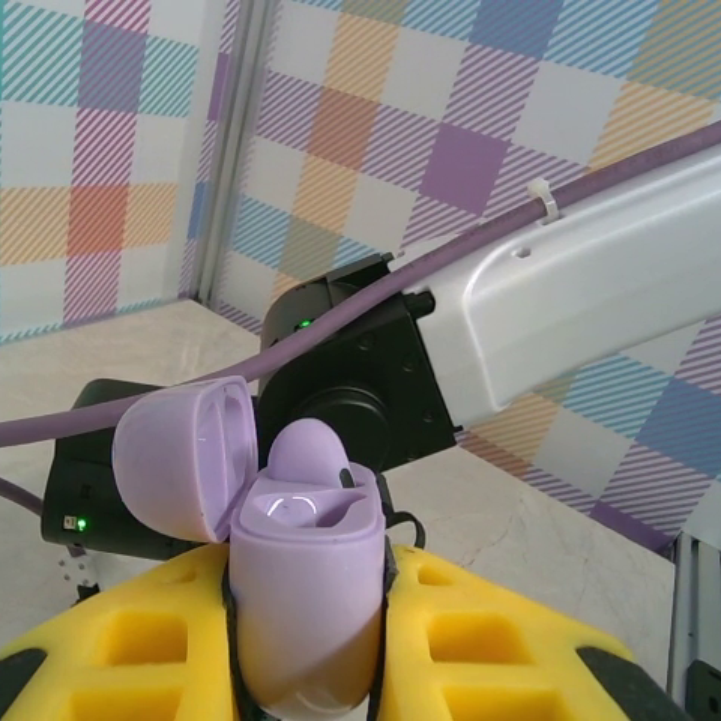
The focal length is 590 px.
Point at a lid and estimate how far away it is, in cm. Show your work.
Position in the image: (185, 442)
Endpoints: (177, 386), (194, 540)
Apparent size = sqrt((194 - 177)**2 + (540 - 386)**2) = 155 px
Physical size ~ 2.1 cm
Distance = focal length * physical size / apparent size = 590 * 2.1 / 155 = 8.0 cm
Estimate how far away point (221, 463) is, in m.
0.083
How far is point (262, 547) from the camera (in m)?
0.069
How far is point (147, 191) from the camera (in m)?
0.791
